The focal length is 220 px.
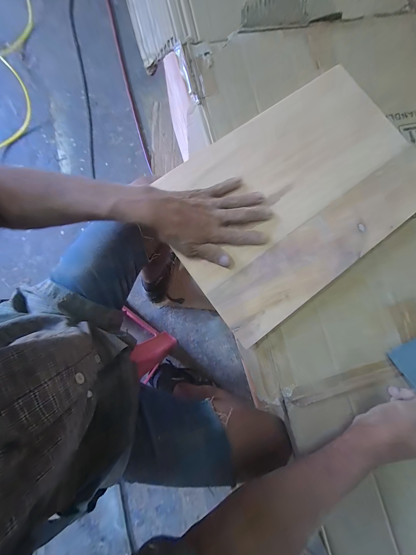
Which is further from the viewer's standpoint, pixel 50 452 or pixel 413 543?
pixel 413 543

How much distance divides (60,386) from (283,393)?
0.265 metres

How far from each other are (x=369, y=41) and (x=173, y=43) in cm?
34.9

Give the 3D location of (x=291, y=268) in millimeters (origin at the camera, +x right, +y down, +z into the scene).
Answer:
(117, -12, 298)

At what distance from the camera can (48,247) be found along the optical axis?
79.7cm

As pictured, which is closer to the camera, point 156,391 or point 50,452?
point 50,452

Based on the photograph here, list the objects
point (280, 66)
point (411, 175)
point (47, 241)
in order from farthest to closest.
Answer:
1. point (47, 241)
2. point (280, 66)
3. point (411, 175)

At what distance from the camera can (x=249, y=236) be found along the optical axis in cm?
28.8

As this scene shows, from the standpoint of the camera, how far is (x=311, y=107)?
33.0cm

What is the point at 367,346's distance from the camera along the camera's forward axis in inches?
12.20

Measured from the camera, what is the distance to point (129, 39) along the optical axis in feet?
2.837

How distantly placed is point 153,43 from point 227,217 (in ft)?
1.200

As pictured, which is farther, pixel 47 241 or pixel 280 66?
pixel 47 241

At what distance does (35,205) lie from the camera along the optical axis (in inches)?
8.89

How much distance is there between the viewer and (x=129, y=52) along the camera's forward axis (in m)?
0.863

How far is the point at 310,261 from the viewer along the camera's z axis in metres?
0.300

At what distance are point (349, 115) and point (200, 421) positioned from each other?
558mm

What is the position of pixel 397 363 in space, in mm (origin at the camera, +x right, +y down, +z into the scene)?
(259, 116, 292)

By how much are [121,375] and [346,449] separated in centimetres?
33.1

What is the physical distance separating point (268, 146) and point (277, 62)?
17.8 centimetres

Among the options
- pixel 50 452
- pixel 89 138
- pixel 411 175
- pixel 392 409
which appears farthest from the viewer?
pixel 89 138

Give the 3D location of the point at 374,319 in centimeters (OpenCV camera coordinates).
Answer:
(24.2, 6.1, 31.1)

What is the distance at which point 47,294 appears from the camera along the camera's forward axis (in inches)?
14.29
